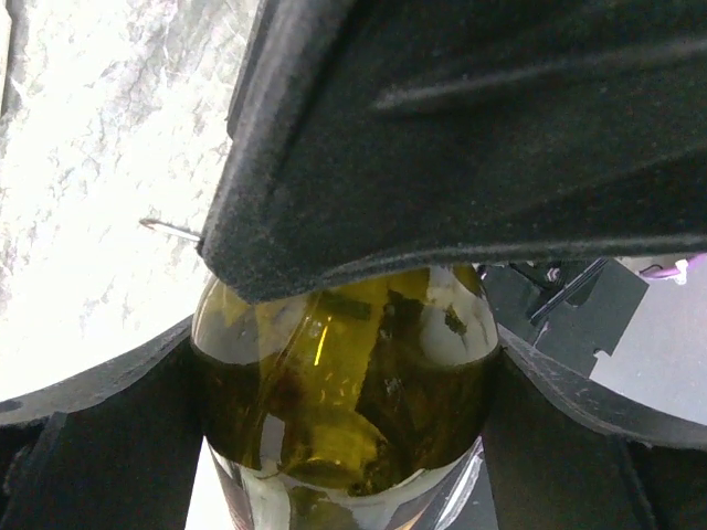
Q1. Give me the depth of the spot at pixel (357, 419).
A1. ~9.1 centimetres.

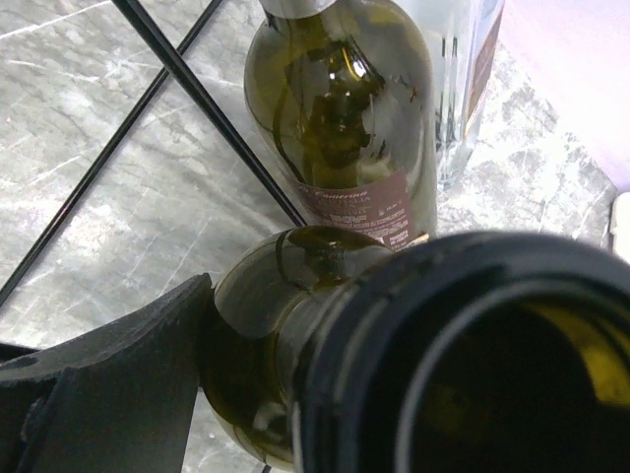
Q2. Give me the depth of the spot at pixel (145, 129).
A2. ~28.2 centimetres.

